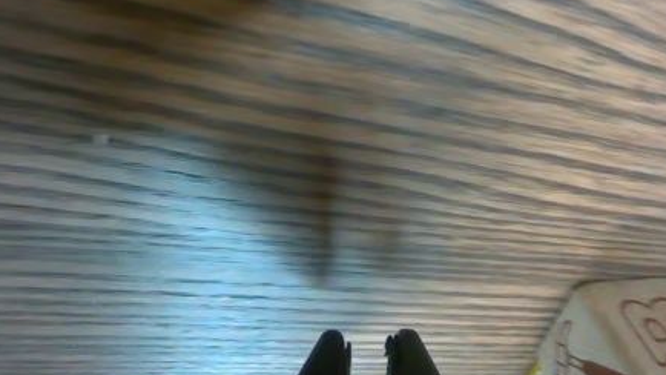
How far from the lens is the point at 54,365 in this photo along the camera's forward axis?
0.108 meters

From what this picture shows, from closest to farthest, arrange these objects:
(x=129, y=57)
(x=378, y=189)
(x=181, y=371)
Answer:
(x=129, y=57) → (x=378, y=189) → (x=181, y=371)

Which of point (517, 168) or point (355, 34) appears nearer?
point (355, 34)

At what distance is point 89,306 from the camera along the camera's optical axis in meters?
0.098

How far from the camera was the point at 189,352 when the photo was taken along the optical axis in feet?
0.367

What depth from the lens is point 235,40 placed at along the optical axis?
0.069 meters

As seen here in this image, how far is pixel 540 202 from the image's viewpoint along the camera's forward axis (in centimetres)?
9.7

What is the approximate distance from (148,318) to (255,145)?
47mm

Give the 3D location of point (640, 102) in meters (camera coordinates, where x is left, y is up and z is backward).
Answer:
(-0.055, 0.015, -0.084)

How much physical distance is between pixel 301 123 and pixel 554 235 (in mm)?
62

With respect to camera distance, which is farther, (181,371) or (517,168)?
(181,371)

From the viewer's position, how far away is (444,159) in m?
0.087

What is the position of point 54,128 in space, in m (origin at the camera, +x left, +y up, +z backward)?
(0.040, 0.009, -0.074)

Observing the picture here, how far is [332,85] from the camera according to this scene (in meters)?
0.075

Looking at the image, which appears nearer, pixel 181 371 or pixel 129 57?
pixel 129 57

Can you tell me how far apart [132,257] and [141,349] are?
0.028 meters

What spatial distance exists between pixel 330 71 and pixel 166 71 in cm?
2.3

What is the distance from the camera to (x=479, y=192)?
0.306 ft

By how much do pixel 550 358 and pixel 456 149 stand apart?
7.5cm

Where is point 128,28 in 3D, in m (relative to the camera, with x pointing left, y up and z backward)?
(0.027, 0.021, -0.066)

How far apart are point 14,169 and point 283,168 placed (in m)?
0.040

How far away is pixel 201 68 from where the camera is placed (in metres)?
0.071

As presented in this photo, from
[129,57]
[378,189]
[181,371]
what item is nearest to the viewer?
[129,57]
